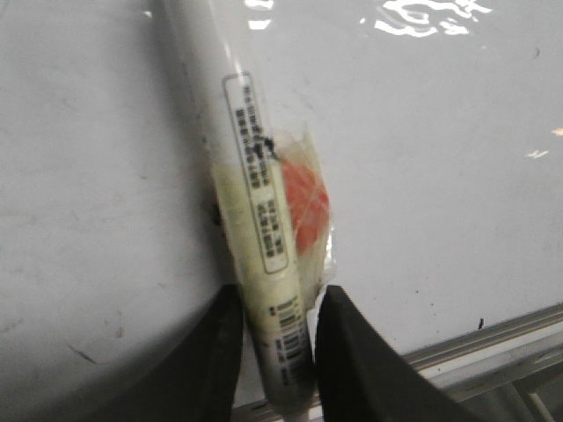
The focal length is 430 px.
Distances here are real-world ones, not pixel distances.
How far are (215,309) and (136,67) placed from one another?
5.8cm

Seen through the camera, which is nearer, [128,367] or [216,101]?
[216,101]

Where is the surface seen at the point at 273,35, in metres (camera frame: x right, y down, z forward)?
(-0.002, -0.040, 0.109)

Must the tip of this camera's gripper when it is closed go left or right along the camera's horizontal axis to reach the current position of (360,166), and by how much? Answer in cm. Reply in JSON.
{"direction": "right", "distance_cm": 2.4}

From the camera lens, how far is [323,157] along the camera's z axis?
12.5 cm

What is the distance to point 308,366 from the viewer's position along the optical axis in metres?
0.11

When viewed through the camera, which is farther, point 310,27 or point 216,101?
point 310,27

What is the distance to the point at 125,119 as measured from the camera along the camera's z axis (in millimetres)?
104

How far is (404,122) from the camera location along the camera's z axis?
0.13 meters

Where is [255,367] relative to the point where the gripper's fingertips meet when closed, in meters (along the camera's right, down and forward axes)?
(-0.008, 0.023, 0.024)

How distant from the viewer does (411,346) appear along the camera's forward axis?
0.16 m

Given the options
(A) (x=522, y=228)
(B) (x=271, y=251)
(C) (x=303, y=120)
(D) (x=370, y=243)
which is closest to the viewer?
(B) (x=271, y=251)

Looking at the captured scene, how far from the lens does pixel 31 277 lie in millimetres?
108

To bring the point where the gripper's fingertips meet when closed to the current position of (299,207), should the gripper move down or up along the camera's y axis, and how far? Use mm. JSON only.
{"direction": "up", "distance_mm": 29}

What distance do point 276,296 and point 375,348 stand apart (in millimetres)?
26

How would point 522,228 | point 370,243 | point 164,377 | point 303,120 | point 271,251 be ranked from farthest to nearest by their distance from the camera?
1. point 522,228
2. point 370,243
3. point 303,120
4. point 271,251
5. point 164,377

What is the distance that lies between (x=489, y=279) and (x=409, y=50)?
0.310 feet

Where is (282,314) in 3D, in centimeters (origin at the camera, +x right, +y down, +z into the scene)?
(0.0, 2.8, 10.1)

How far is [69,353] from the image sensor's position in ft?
0.39

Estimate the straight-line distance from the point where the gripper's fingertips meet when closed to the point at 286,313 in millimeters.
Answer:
16

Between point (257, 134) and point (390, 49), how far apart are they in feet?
0.18

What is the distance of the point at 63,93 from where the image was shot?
3.84 inches

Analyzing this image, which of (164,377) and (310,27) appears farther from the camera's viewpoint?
(310,27)

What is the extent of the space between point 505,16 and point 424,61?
30mm

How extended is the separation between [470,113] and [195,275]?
0.322 feet

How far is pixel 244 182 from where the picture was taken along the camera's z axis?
0.298ft

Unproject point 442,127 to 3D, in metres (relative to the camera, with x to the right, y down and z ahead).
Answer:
(0.050, -0.020, 0.136)
